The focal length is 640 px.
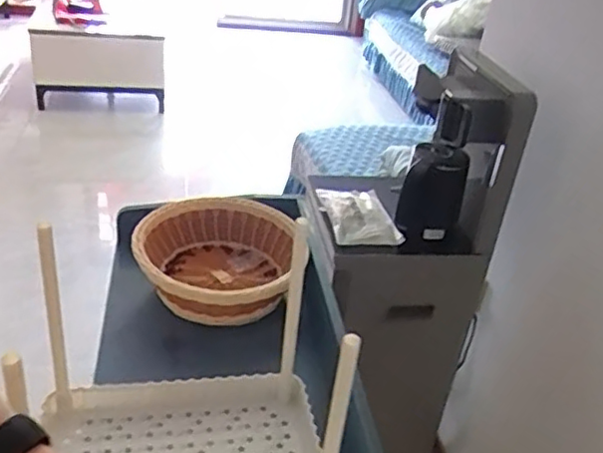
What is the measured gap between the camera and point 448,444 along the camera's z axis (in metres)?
1.677

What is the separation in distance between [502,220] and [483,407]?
51.2 cm

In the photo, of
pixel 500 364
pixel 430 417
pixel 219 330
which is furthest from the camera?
pixel 500 364

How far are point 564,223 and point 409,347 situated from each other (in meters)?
0.388

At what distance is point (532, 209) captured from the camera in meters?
1.256

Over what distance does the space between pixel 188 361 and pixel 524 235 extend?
0.790 metres

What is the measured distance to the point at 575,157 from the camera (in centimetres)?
104.3

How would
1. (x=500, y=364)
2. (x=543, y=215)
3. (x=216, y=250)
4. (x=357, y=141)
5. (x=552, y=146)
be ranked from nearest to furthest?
(x=216, y=250) < (x=552, y=146) < (x=543, y=215) < (x=500, y=364) < (x=357, y=141)

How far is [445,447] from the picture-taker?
1.680m

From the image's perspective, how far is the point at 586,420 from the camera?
4.330 feet

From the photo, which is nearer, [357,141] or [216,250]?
[216,250]

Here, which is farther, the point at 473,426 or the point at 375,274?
the point at 473,426

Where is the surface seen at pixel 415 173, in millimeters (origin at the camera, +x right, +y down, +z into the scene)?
(220, -103, 1234)

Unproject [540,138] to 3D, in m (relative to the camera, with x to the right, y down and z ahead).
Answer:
(0.424, -0.156, 1.129)

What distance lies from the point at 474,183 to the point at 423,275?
0.860ft

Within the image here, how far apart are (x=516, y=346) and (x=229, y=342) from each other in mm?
850

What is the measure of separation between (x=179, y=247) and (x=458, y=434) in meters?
1.027

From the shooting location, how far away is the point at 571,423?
1359 millimetres

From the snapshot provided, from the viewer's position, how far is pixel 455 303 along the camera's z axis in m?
1.320

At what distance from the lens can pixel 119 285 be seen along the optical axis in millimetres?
912

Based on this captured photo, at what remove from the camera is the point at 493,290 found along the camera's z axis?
146.7cm

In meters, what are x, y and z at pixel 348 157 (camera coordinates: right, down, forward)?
(0.191, -0.282, 2.599)
